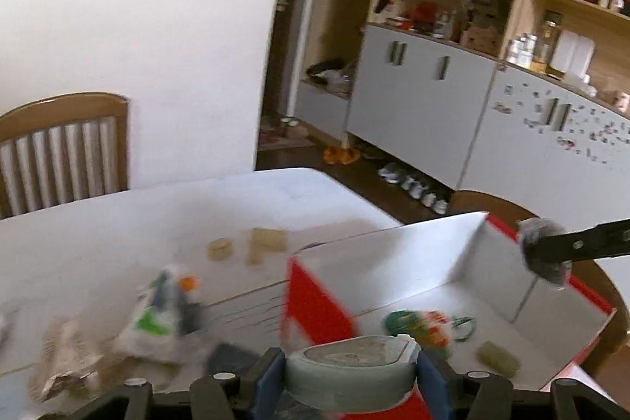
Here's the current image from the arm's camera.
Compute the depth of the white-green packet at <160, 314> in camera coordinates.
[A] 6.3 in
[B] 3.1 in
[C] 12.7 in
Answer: [C]
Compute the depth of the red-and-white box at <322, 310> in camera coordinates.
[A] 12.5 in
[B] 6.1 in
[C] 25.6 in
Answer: [A]
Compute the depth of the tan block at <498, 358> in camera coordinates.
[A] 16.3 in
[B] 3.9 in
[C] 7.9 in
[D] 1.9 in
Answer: [A]
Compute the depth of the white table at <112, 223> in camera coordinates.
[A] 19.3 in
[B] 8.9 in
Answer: [A]
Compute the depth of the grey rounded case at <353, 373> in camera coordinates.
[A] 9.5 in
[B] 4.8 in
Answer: [B]
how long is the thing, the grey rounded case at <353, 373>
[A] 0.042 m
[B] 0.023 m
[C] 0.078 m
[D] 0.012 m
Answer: [A]
